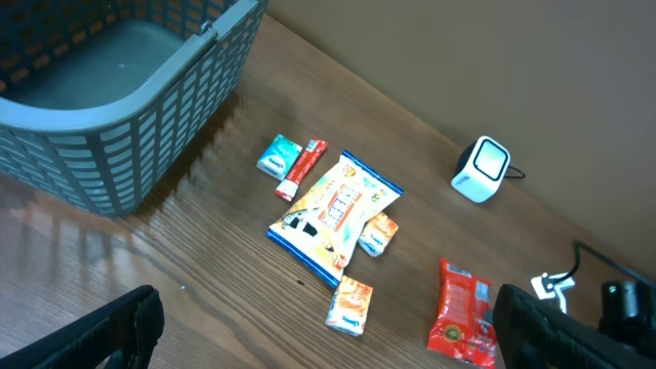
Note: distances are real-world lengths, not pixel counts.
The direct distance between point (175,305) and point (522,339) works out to 44.7 cm.
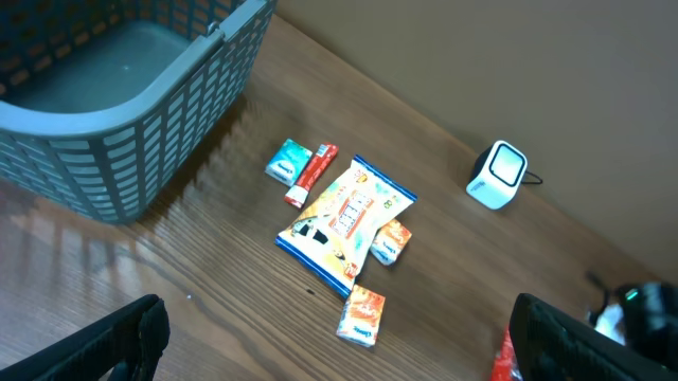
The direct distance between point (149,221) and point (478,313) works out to 55.3 cm.
